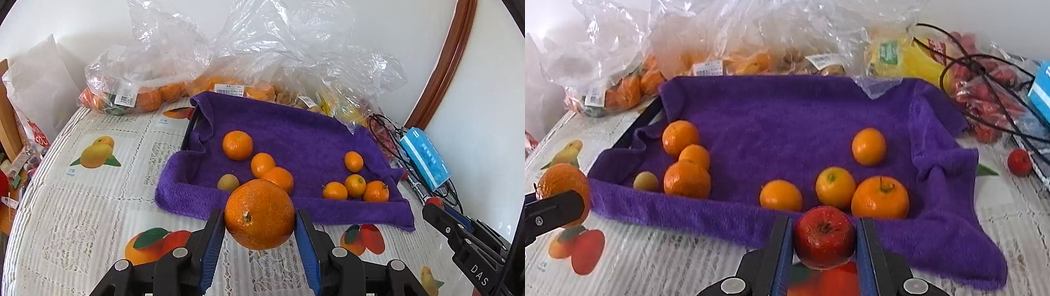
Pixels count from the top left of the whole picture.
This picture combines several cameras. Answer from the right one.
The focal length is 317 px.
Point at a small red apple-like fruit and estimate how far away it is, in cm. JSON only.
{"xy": [825, 236], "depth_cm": 10.6}
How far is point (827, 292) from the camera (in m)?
0.21
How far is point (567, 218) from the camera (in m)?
0.14
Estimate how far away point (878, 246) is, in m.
0.10
